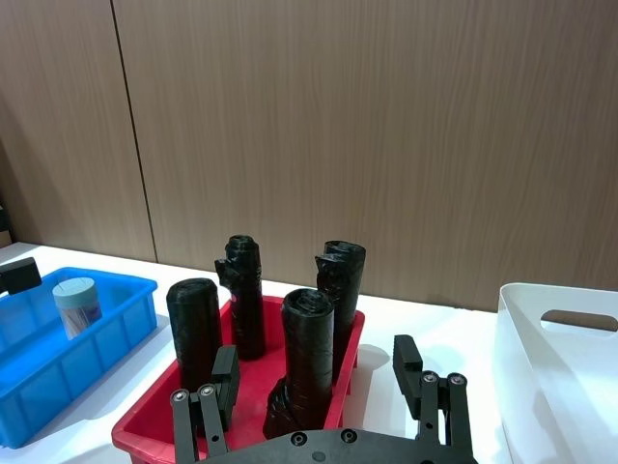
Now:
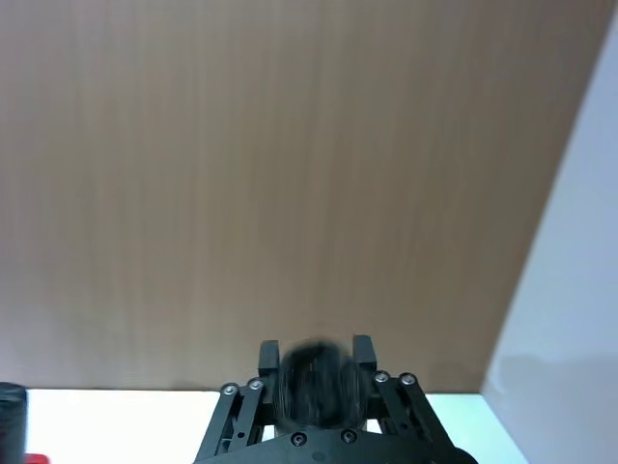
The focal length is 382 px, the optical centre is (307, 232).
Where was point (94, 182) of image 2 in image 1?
[388, 106]
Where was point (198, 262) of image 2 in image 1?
[469, 178]
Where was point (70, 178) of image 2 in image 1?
[370, 105]
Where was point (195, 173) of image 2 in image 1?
[477, 91]
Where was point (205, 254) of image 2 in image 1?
[477, 170]
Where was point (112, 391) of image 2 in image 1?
[376, 298]
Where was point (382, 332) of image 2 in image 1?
out of view
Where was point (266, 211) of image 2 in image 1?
[545, 123]
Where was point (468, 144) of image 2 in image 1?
out of view
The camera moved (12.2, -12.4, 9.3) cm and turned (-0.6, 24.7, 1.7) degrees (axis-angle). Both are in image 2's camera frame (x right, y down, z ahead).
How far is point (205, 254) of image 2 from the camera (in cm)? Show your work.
Match in image 1: (477, 170)
Lens distortion: small
Without the rotation = (477, 170) rotated by (0.6, -24.7, -1.7) degrees = (301, 169)
Shift in x = 301 - 205 = 96 px
Pixels from centre = 301 - 307 = -6 px
Depth = (focal length * move right - pixels from centre * move ahead) / shift = (382 * 12.2 - (-6) * 9.3) / 96 = (4660.4 - (-55.8)) / 96 = 4716.2 / 96 = 49.1 cm
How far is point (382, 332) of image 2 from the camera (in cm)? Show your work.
Match in image 1: out of view, so can't triangulate
Depth ≈ 55.6 cm
